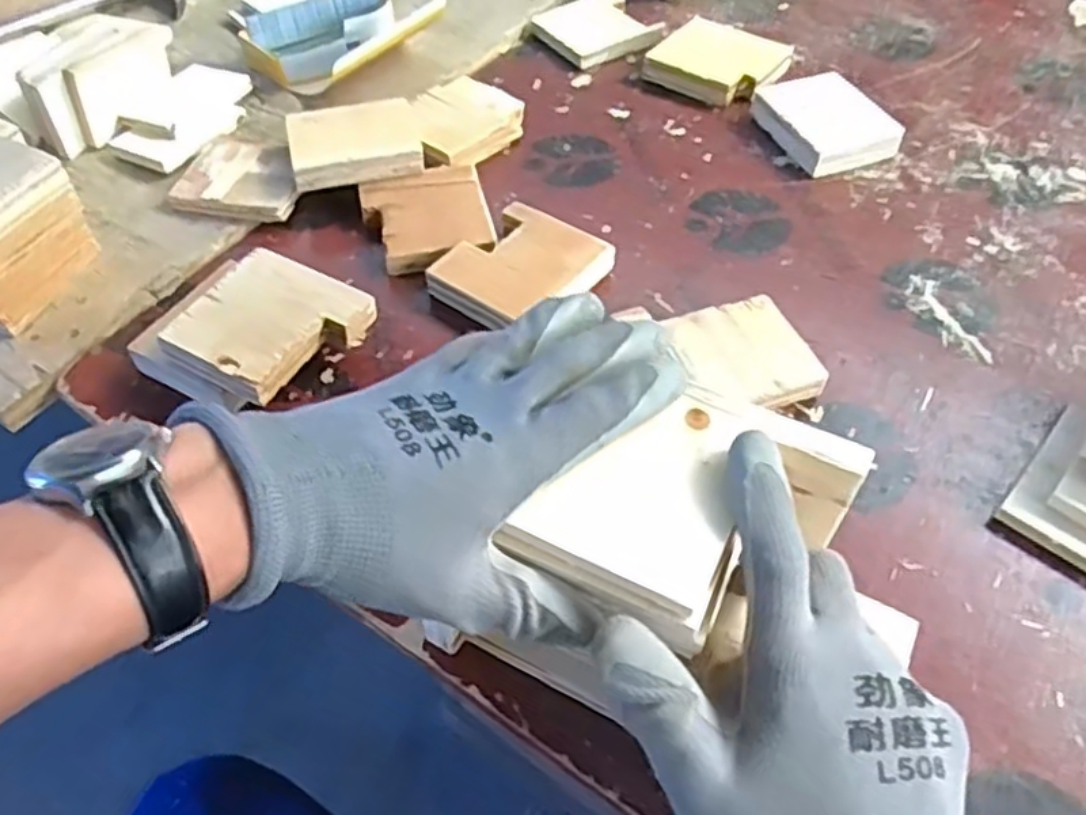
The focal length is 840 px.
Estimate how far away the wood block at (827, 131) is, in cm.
61.7
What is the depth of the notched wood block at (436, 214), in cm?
57.8
